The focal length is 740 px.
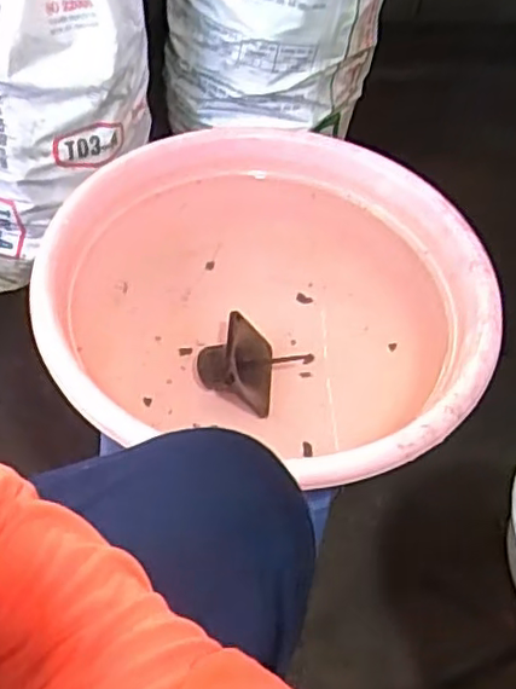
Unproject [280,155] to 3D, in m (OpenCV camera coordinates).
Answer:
(0.025, -0.210, 0.839)

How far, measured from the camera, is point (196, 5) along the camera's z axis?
1.315 metres

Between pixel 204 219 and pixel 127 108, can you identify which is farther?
pixel 127 108

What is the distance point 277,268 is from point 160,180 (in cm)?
16.1

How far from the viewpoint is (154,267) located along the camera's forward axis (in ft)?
2.589

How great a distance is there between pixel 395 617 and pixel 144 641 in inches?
33.98

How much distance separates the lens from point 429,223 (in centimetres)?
80.2

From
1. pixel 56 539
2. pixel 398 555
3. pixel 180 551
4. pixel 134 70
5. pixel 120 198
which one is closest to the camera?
pixel 56 539

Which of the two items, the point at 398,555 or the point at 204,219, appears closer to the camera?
the point at 204,219

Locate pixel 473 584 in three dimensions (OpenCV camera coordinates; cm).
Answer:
(30.2, 33.8, 105.0)

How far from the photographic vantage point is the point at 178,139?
821 mm

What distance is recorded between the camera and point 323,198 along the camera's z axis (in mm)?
846

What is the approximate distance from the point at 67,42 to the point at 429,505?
34.89 inches

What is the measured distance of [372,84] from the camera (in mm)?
1819

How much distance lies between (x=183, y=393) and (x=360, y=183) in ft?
1.011

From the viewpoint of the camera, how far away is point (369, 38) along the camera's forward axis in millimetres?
1414

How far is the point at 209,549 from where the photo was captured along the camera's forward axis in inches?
16.49

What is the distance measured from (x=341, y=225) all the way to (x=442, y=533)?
0.510m

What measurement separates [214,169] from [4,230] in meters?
0.601

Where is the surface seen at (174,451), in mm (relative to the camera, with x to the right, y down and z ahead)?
(-50, 65, 443)

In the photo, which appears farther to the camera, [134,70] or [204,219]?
[134,70]

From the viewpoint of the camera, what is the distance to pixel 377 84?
1.808 metres

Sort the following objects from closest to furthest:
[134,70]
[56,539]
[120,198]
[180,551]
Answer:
1. [56,539]
2. [180,551]
3. [120,198]
4. [134,70]
